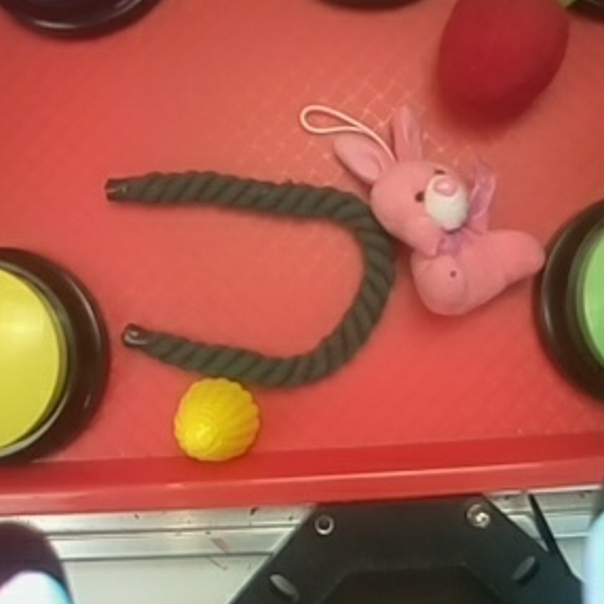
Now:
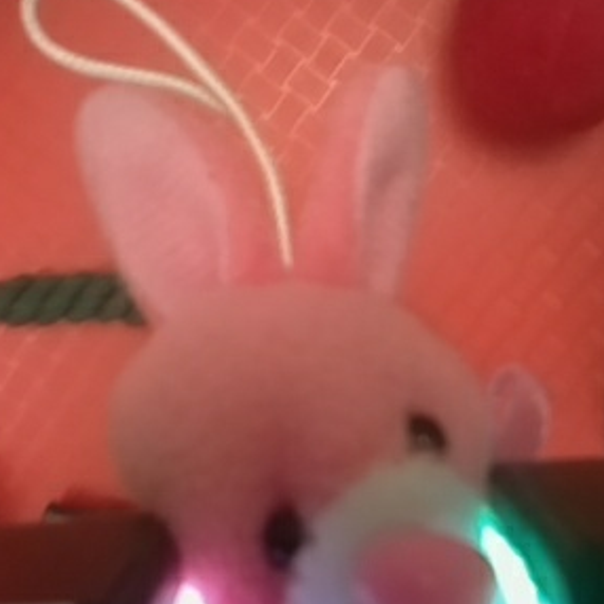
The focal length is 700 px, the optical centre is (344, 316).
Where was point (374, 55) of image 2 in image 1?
[391, 70]
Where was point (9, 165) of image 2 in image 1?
[163, 115]
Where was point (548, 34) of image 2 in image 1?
[484, 48]
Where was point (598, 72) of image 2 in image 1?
[512, 70]
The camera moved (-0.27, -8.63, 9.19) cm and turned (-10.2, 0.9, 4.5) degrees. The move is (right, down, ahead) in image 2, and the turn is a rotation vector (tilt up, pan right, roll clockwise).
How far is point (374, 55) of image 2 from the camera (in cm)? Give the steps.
Match in image 1: (391, 70)
Lens distortion: small
Corrected for the turn = (391, 70) rotated by (10.2, -0.9, -4.5) degrees = (357, -84)
Disparity in y = -84 - 55 = -139 px
Pixels from centre = -84 - 316 = -400 px
Depth = (focal length * move down - pixels from centre * move ahead) / disparity = (700 * (-8.63) - (-400) * 9.19) / (-139) = (-6041 - (-3676)) / (-139) = -2365 / (-139) = 17.0 cm
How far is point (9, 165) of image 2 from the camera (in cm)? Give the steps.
Match in image 1: (163, 115)
Lens distortion: too large to triangulate
Depth ~ 16.9 cm
